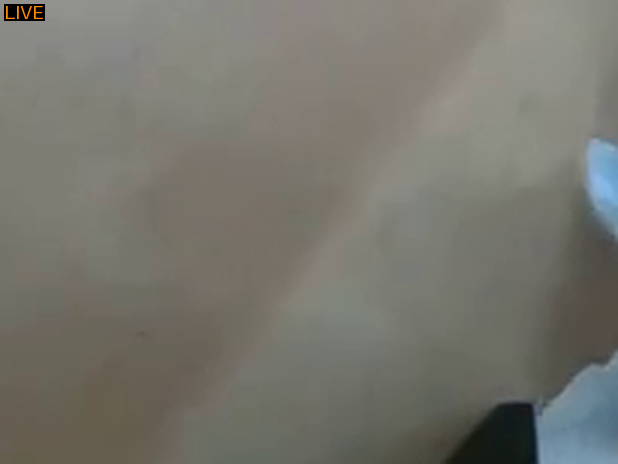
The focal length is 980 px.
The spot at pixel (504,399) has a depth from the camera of 105 mm.
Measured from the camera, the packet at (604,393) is 111 mm away.
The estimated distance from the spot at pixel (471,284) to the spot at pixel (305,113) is 25 mm.
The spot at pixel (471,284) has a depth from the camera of 104 mm.
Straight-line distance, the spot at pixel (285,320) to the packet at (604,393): 41 mm.
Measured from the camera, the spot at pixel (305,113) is 96 mm away.
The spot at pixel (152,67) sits 90 mm from the camera.
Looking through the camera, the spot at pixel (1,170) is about 84 mm away.
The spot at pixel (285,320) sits 94 mm from the camera.
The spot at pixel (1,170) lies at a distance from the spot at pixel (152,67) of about 15 mm.
